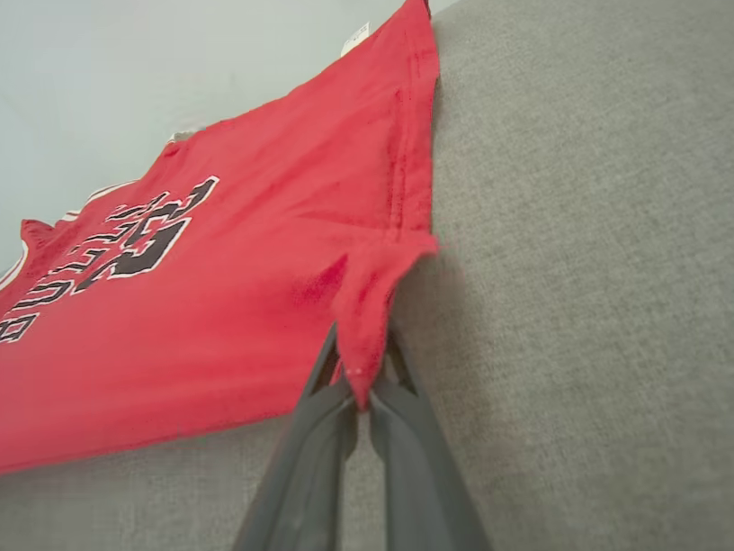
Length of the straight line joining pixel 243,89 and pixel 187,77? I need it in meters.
0.067m
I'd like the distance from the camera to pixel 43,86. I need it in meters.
Maybe 0.573m.
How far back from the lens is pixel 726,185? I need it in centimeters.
Around 13.3cm.
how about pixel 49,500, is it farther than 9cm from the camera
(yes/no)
yes
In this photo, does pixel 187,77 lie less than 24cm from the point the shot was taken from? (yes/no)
no
